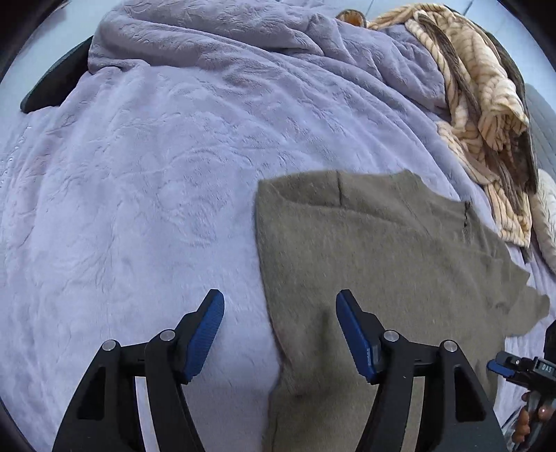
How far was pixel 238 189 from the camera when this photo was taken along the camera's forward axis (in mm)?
174

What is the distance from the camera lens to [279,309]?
144 mm

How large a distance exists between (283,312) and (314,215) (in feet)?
0.268

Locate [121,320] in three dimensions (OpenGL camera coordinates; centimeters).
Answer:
(-12.1, -6.5, -12.1)

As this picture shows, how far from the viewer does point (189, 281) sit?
14.5cm

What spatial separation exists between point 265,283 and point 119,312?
0.119 m

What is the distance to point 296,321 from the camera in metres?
0.143

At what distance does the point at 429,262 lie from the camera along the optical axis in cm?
18.1

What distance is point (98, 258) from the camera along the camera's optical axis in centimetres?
13.0

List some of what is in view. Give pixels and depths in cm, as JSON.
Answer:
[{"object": "blanket", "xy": [138, 208], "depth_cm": 14.9}, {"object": "sweater", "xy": [382, 271], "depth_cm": 16.8}]

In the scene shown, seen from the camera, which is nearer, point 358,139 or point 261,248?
point 261,248

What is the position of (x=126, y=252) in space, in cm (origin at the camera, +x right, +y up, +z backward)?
(-12.0, -1.4, -13.7)

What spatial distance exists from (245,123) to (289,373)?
0.230 m

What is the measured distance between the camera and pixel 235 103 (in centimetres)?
20.5

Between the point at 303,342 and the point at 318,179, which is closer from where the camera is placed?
the point at 303,342

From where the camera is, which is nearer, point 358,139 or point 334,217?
point 334,217

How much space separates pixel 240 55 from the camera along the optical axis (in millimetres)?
220
